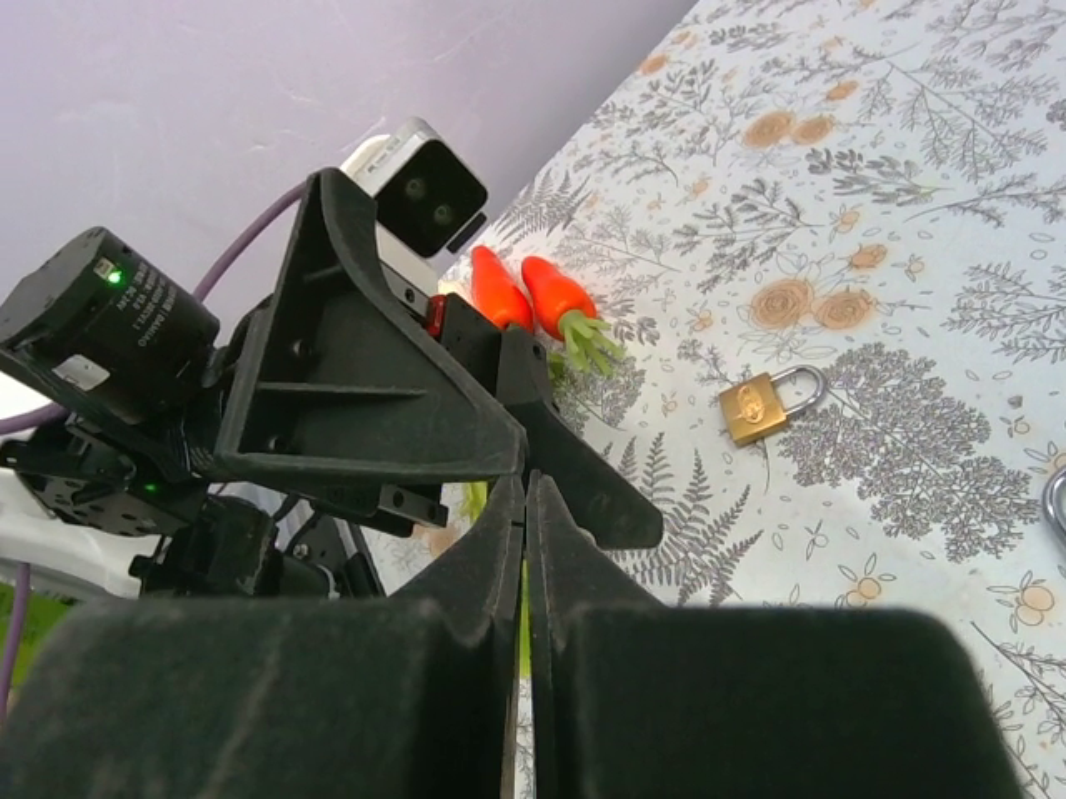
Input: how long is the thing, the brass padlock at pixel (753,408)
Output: 2.3 inches.
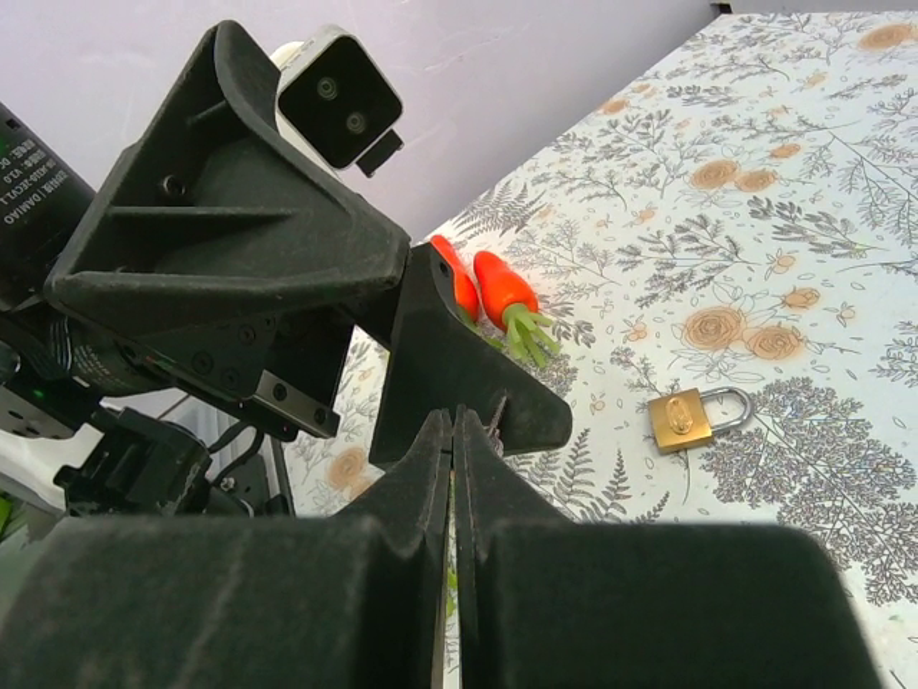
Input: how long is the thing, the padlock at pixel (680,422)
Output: 2.3 inches.
